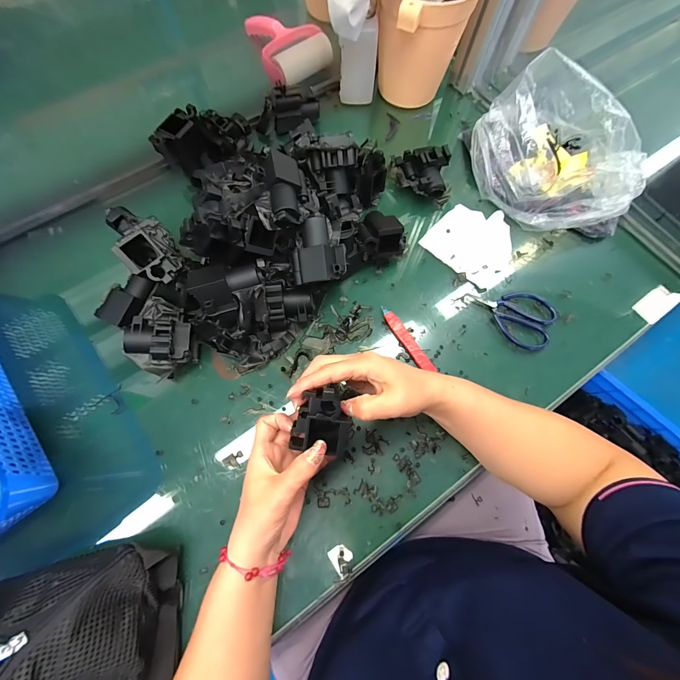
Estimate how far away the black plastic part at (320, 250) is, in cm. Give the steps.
Opposite edges: (317, 213), (317, 283)
Actual size: about 8.0 cm
Size in the image = 283 - 213 = 70 px
Focal length: about 320 px
Depth = focal length * actual size / size in the image = 320 * 8.0 / 70 = 36.6 cm
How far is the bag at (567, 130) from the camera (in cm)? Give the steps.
Opposite edges: (492, 102), (630, 205)
Actual size: about 23.0 cm
Size in the image = sqrt((630 - 492)^2 + (205 - 102)^2) = 172 px
Depth = focal length * actual size / size in the image = 320 * 23.0 / 172 = 42.8 cm
